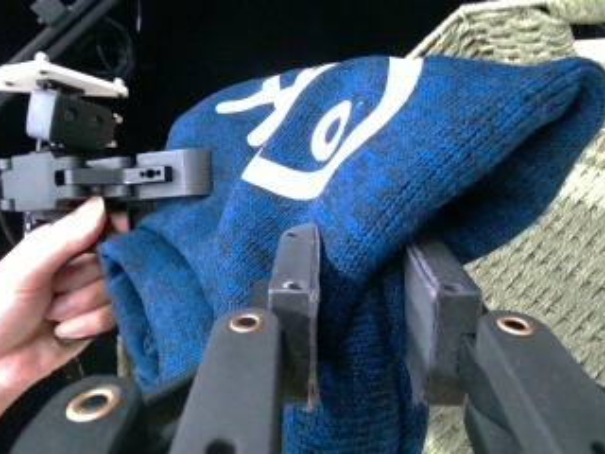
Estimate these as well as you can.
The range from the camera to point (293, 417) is 87 millimeters.
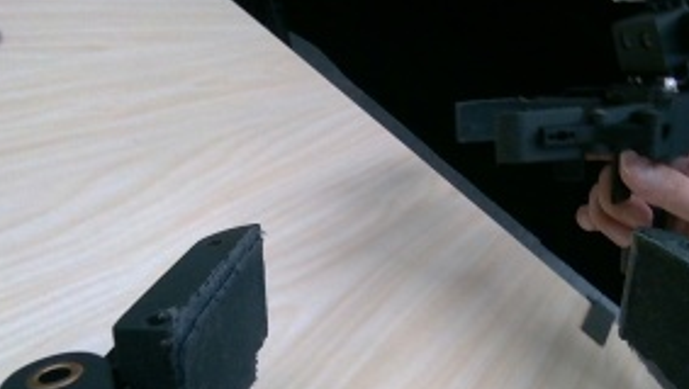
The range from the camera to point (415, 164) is 462 millimeters.
